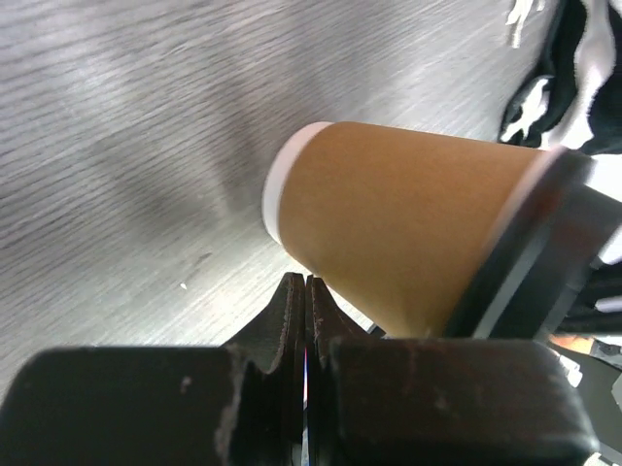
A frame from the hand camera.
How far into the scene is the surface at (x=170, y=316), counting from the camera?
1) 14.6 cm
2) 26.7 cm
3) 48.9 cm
1)
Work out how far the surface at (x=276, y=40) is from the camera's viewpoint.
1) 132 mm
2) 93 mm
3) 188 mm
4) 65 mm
1)
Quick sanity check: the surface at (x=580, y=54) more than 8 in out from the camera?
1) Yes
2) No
1)
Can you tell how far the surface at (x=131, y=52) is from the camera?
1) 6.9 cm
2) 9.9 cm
2)
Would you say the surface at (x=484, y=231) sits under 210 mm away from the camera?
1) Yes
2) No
1)
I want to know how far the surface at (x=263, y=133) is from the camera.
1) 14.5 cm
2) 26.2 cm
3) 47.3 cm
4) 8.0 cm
1)
